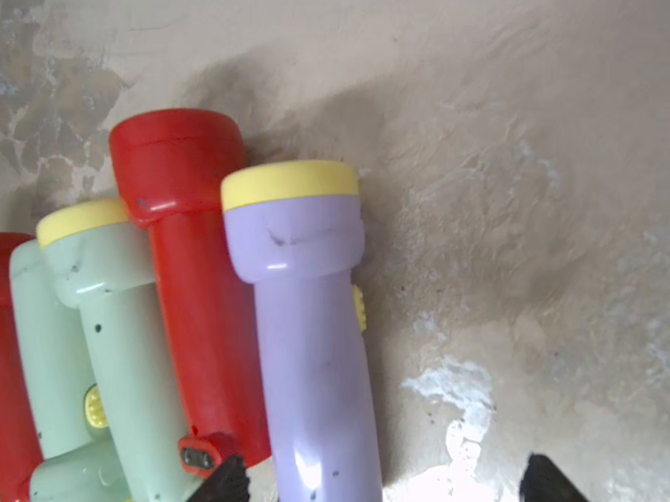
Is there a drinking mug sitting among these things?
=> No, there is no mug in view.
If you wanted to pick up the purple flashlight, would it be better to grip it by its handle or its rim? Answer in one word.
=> Handle
Where do I need to move, side to side and up and down, to be pointing at the red neighbour at (197,290)? (in meters) Answer in a sentence.
=> Before approaching the red neighbour at (197,290), the arm must first move 0.068 meters left and 0.017 meters up.
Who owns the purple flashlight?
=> I can't tell from the photo who owns it.
